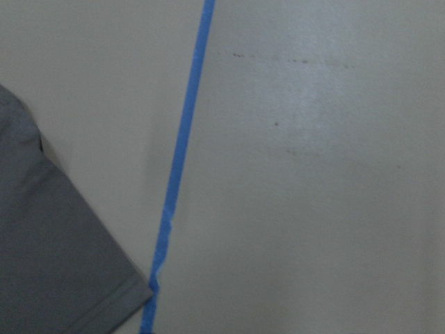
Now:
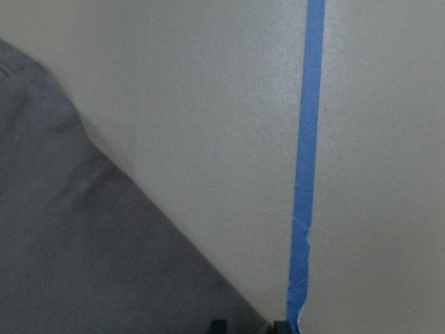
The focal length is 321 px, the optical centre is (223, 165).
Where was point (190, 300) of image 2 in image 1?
[93, 255]
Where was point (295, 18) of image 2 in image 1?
[184, 77]
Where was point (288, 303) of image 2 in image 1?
[153, 262]
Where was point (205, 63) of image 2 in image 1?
[122, 104]
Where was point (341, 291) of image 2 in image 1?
[187, 257]
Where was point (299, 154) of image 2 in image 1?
[173, 167]
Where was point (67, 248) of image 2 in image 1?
[23, 217]
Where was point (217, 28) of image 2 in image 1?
[133, 81]
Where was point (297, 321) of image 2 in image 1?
[156, 273]
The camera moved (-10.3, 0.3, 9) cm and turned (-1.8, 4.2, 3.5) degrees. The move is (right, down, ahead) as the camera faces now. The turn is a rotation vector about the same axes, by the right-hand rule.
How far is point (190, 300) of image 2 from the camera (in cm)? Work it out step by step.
Match in image 1: (93, 255)
Lens distortion: small
Corrected for the turn = (93, 255) rotated by (1.8, -4.2, -3.5) degrees = (72, 256)
Shift in x = 72 - 190 = -118 px
Pixels from centre = 72 - 223 = -151 px
Depth = (focal length * move right - pixels from centre * move ahead) / shift = (321 * (-10.3) - (-151) * 9) / (-118) = (-3306.3 - (-1359)) / (-118) = -1947.3 / (-118) = 16.5 cm
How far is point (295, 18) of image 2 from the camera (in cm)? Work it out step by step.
Match in image 1: (184, 77)
Lens distortion: small
Corrected for the turn = (184, 77) rotated by (1.8, -4.2, -3.5) degrees = (154, 68)
Shift in x = 154 - 295 = -141 px
Pixels from centre = 154 - 223 = -69 px
Depth = (focal length * move right - pixels from centre * move ahead) / shift = (321 * (-10.3) - (-69) * 9) / (-141) = (-3306.3 - (-621)) / (-141) = -2685.3 / (-141) = 19.0 cm
